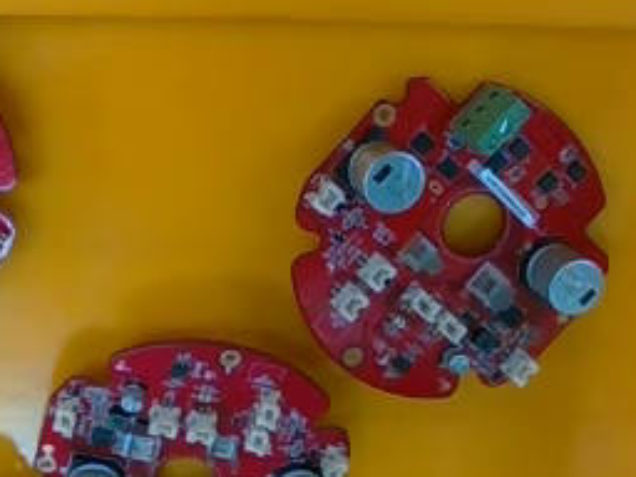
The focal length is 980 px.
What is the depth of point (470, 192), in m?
0.269
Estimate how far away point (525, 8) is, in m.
0.189
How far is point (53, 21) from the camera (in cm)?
24.8
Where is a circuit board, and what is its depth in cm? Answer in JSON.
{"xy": [386, 286], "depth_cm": 27.0}
